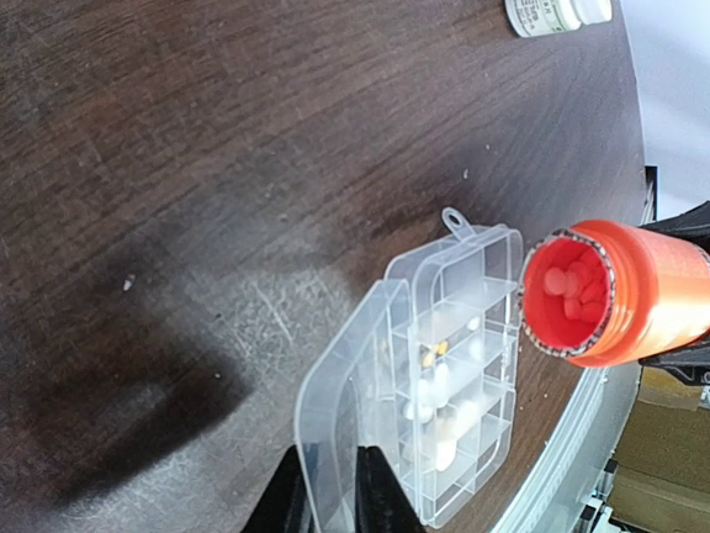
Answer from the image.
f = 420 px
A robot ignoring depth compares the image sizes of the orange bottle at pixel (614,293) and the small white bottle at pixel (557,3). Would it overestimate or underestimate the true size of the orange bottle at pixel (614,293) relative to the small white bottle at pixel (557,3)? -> overestimate
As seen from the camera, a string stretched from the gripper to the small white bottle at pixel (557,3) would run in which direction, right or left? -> right
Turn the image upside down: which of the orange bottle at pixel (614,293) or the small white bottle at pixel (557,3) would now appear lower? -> the small white bottle
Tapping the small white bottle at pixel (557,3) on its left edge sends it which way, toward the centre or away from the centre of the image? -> away from the centre
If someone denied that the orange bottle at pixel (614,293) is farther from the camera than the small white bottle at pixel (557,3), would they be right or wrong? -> right
